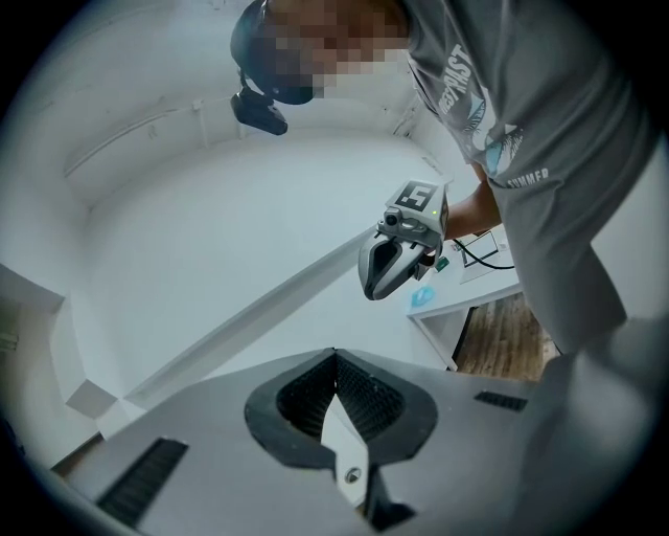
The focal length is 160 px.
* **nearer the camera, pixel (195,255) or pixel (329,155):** Pixel (195,255).
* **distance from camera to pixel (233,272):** 677 millimeters.
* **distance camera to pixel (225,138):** 1022 millimeters.
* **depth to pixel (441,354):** 1122 millimeters.
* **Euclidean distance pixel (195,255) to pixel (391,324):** 1262 millimeters.
